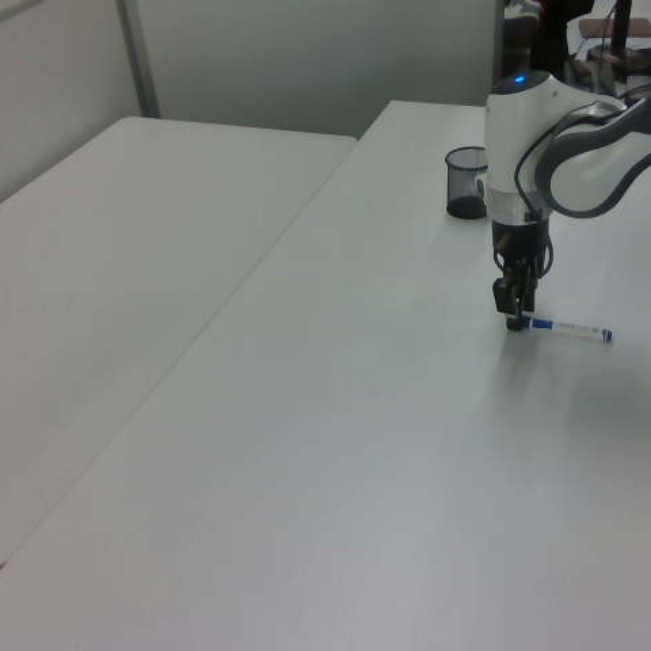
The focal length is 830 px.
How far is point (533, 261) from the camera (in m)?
1.142
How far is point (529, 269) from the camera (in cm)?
112.2
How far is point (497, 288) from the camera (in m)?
1.106
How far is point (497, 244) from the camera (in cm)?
111.1
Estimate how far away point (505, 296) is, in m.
1.113
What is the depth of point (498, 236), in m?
1.100
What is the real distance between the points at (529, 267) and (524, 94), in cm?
25.0
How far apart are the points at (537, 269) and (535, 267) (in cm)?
1.1
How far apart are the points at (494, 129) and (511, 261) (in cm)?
18.7
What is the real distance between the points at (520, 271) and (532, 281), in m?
0.071
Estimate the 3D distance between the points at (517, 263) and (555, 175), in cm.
20.6
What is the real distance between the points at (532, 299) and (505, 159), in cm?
26.0
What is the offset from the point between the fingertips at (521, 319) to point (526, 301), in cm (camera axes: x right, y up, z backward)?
0.9, 2.6, -0.7
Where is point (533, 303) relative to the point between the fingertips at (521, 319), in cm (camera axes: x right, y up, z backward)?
1.8, 2.4, -0.2
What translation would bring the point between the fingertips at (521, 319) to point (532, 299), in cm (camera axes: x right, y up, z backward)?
1.6, 3.0, 0.1
